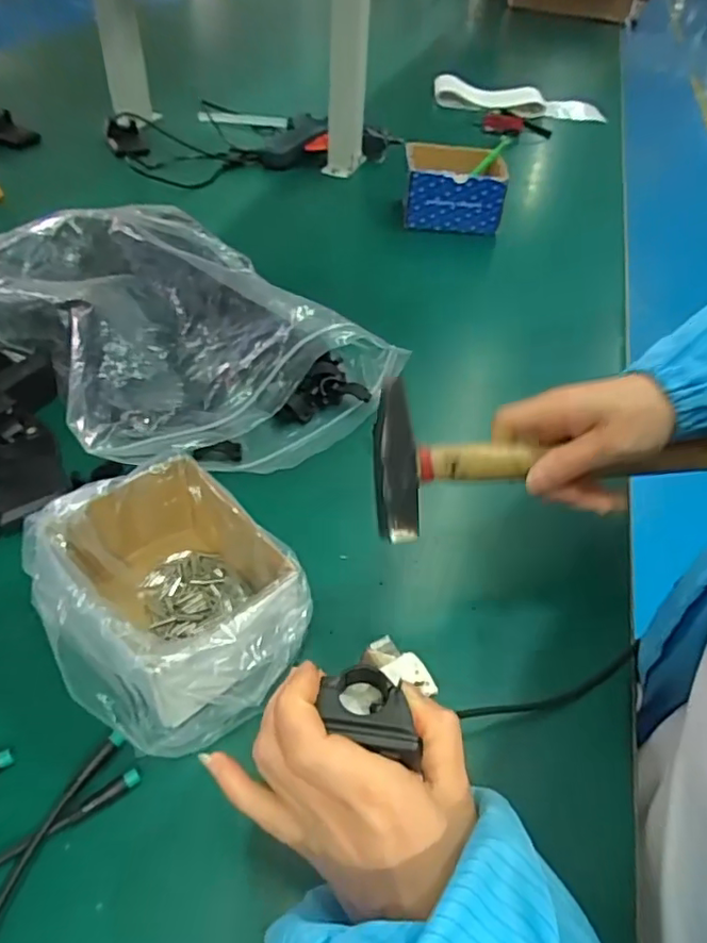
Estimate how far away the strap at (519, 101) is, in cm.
120.4
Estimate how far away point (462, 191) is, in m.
0.759
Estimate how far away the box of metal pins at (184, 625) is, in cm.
34.3
